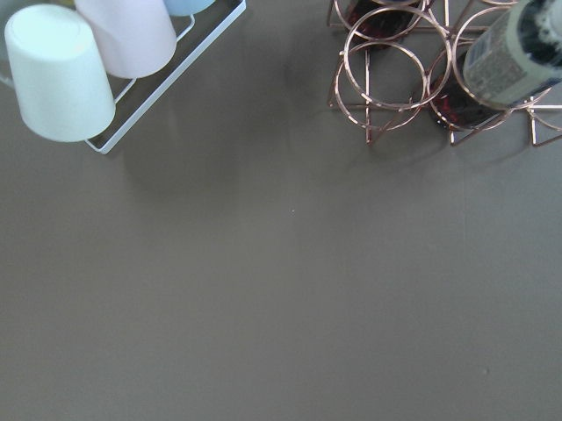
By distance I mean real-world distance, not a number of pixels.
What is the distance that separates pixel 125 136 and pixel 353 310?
27.4 centimetres

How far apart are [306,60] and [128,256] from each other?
259 mm

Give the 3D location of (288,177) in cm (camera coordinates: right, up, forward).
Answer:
(0.7, 3.4, 39.5)

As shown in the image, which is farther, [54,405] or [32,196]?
[32,196]

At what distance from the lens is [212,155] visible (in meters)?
0.399

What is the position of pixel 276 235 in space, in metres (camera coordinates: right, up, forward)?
(-0.005, -0.021, 0.386)

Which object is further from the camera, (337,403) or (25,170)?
(25,170)

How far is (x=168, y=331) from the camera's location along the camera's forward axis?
0.373 metres

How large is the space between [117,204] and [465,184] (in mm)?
331

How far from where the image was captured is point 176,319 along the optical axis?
14.74 inches

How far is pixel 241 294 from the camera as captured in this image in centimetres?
37.8

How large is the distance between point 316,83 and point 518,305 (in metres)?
0.283

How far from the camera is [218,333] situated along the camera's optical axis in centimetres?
37.3

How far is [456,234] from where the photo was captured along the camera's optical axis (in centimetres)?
38.1

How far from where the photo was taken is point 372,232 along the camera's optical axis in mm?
384

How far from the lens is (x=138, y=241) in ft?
1.259

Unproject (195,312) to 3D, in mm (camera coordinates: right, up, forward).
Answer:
(-79, -92, 375)

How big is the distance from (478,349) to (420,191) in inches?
5.98

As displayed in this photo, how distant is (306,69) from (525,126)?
0.718ft

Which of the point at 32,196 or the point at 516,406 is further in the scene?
the point at 32,196

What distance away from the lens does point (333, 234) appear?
0.385 meters
